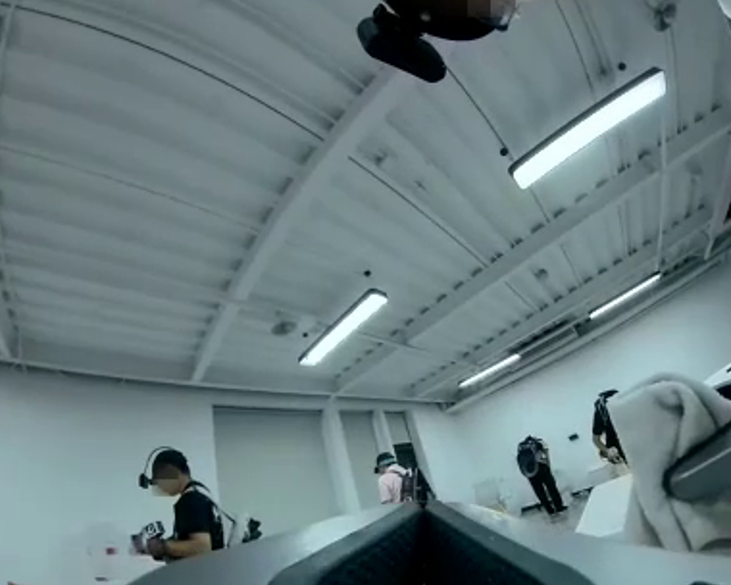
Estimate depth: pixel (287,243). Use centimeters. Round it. About 227 centimeters.
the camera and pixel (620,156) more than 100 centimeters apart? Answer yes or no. Yes.
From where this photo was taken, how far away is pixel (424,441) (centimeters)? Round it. About 418 centimeters.
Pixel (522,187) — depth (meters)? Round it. About 1.75 meters.
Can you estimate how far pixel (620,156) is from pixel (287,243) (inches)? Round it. About 115 inches.
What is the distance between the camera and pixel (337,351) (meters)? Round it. About 3.68 meters.
